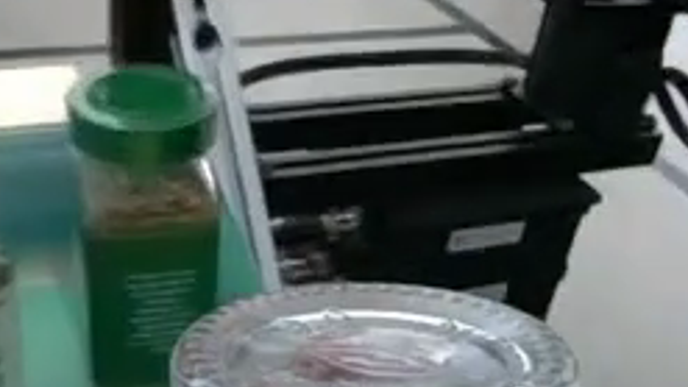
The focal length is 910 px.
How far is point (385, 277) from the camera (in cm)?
45.8
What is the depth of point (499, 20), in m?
2.844
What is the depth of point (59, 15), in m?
2.421
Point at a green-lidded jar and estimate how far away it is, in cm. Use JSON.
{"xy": [140, 107], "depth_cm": 26.0}
